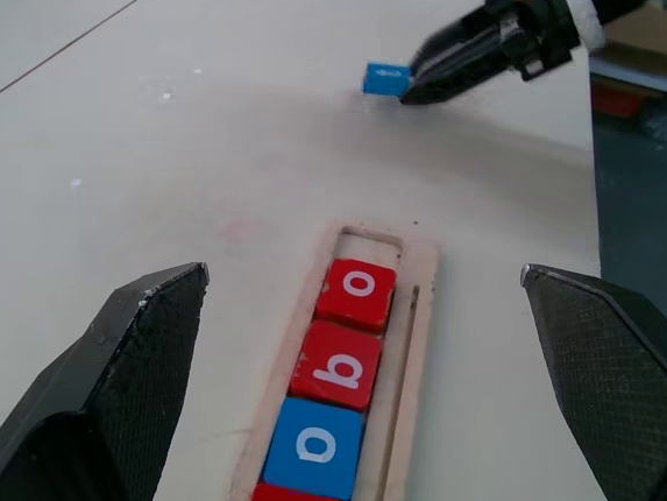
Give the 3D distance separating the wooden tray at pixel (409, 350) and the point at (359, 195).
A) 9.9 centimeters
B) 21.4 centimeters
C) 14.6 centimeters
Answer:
A
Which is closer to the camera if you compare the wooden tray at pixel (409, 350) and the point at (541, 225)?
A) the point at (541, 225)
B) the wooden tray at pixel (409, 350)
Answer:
B
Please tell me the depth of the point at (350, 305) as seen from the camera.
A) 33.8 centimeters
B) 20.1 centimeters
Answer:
B
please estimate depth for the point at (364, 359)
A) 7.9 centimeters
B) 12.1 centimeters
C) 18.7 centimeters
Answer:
C
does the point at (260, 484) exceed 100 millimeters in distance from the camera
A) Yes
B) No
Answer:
A
